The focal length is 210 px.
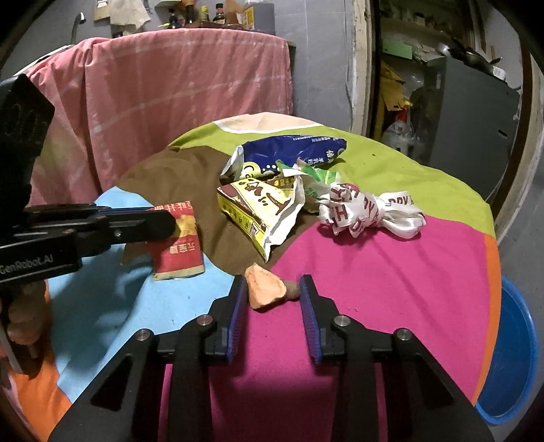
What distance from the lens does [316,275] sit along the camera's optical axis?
12.6 centimetres

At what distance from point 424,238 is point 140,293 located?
0.221m

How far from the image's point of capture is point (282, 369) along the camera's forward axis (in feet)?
0.281

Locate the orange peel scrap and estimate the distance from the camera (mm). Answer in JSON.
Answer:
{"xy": [264, 291], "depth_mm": 110}

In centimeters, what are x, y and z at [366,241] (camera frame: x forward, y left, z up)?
(14.2, -7.1, -1.1)

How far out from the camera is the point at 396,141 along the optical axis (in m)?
1.218

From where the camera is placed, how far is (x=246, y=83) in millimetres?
412

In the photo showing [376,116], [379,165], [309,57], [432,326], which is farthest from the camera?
[376,116]

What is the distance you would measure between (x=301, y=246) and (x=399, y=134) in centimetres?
153.8

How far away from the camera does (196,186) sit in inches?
8.39

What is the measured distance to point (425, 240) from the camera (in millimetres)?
139

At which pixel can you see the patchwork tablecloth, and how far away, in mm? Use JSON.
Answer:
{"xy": [391, 272], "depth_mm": 121}

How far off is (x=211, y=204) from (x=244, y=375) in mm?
142

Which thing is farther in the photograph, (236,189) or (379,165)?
(379,165)

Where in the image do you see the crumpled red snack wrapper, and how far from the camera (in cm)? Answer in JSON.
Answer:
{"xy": [179, 245], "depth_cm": 12.7}

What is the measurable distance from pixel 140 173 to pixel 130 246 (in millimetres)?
155

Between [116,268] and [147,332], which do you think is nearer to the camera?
[147,332]

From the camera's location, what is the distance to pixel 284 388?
0.078 metres

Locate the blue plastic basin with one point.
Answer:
[513, 357]

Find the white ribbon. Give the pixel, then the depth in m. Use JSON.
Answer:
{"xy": [367, 214], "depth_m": 0.129}

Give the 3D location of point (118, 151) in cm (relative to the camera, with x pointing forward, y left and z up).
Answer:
(24.6, 23.3, 11.6)

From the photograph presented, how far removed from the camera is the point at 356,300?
0.362ft
